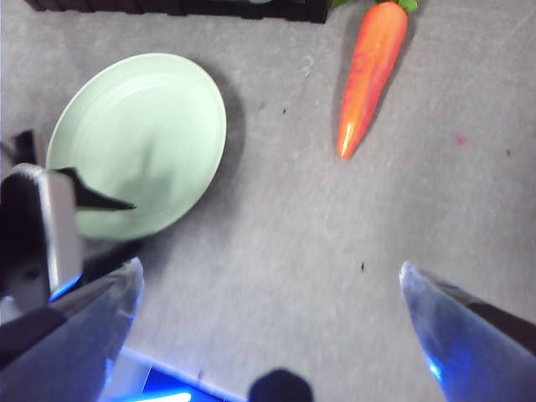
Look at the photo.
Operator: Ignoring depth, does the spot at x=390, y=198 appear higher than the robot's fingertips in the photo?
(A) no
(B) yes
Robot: B
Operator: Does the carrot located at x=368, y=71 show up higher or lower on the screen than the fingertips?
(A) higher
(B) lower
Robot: A
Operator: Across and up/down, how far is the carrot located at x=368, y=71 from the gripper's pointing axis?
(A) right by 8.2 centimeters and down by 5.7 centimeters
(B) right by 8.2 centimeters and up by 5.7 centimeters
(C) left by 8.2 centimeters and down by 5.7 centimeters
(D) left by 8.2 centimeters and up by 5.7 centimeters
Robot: B
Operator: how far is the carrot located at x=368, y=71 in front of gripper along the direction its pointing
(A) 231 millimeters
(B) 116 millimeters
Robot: A
